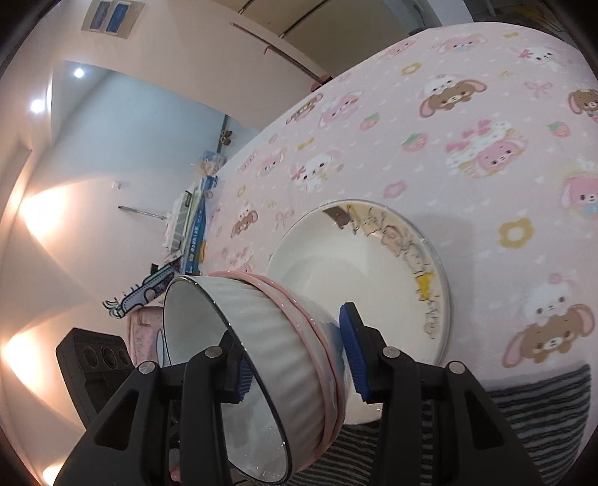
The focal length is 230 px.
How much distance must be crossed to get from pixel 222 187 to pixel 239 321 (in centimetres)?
58.3

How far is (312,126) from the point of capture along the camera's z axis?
14.07 inches

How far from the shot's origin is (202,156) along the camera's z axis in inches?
108.45

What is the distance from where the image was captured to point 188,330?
0.433 feet

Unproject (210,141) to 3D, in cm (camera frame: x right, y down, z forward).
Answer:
(-128.1, -158.3, 293.2)

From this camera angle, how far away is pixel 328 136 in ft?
1.055

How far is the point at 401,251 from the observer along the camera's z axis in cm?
17.3

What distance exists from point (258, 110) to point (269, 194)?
1659mm

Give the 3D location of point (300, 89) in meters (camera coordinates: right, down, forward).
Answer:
(0.018, -1.215, 1.441)

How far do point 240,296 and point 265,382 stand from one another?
1.42 inches

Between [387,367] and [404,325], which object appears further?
[404,325]

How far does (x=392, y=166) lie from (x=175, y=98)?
3781 mm

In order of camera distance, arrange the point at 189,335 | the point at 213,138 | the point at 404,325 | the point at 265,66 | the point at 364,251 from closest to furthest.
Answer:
1. the point at 189,335
2. the point at 404,325
3. the point at 364,251
4. the point at 265,66
5. the point at 213,138

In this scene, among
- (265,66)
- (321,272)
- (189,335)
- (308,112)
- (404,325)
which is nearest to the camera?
(189,335)

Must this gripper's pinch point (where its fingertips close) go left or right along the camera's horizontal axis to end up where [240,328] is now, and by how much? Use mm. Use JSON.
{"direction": "left", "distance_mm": 21}

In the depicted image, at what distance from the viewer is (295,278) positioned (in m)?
0.274

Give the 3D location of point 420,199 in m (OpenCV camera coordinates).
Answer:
(0.121, -0.050, 0.201)

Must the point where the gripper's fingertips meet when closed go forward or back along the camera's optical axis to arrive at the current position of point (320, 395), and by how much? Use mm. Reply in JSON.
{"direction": "back", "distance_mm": 51}

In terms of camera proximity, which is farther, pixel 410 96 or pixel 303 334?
pixel 410 96

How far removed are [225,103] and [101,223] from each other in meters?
1.719

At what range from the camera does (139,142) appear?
84.64 inches

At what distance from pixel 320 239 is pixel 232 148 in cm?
295.6

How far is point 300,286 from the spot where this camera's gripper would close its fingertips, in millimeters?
144

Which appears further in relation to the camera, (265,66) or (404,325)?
(265,66)

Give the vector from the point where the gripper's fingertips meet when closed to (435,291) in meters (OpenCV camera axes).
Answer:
(0.094, -0.007, 0.008)

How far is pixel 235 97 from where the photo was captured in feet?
4.898

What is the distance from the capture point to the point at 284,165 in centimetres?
39.0
